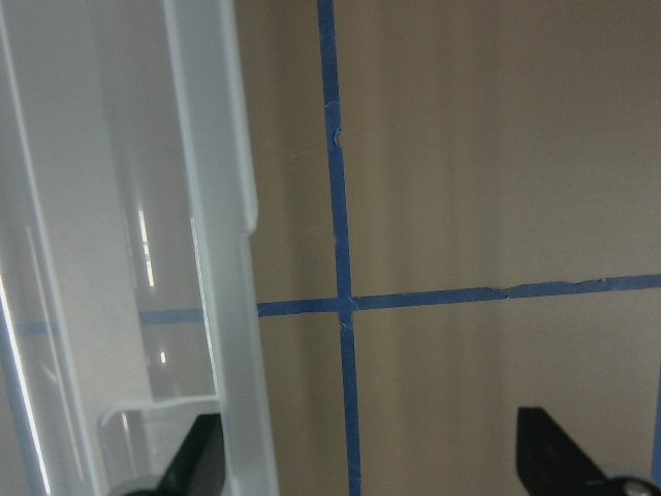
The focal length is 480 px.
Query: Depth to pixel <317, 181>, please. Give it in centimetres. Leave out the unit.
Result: 32.2
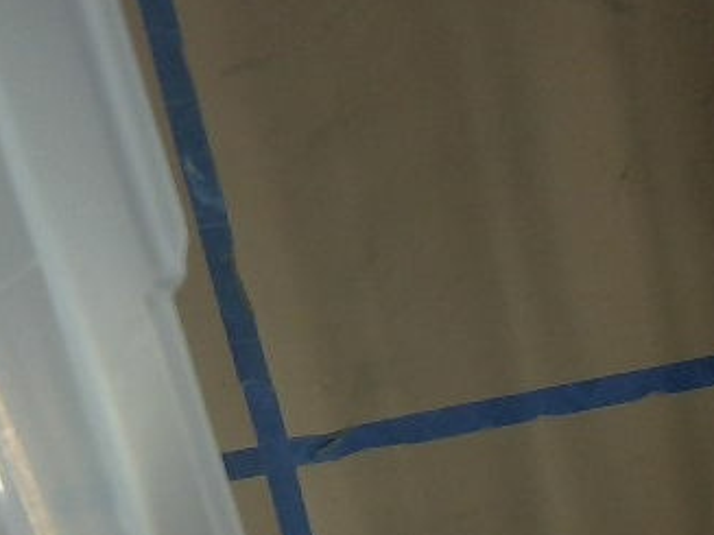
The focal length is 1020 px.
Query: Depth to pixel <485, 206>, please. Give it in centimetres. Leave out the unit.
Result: 30.9
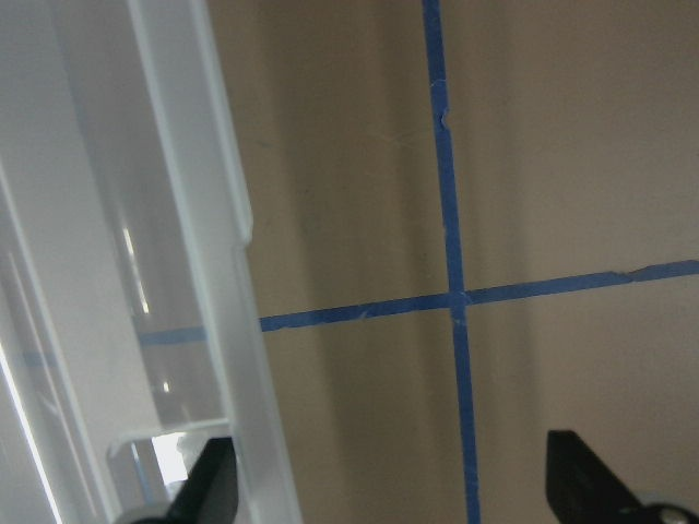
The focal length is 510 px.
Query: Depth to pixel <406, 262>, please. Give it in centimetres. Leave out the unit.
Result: 32.9
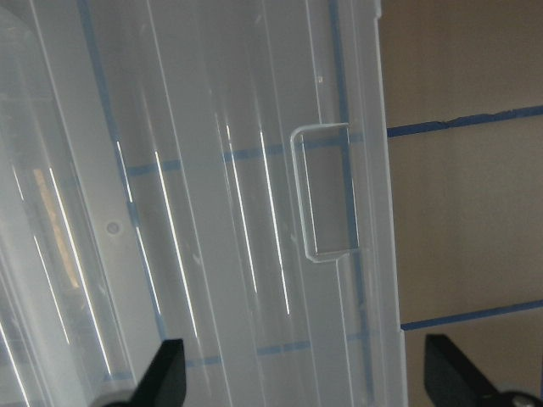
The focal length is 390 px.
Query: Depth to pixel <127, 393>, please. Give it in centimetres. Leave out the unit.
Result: 44.1
